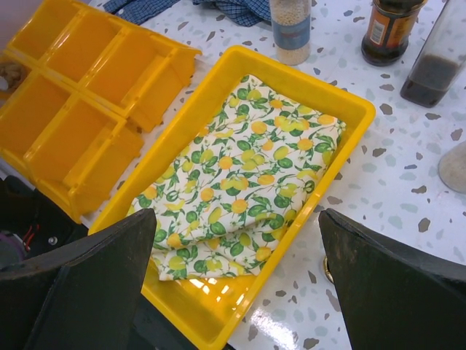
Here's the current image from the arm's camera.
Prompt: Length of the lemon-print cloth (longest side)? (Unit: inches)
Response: around 12.9 inches

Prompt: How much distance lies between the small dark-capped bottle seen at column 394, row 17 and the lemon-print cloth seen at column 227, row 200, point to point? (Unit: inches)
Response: around 12.5 inches

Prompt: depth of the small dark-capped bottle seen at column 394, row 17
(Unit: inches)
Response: around 14.3 inches

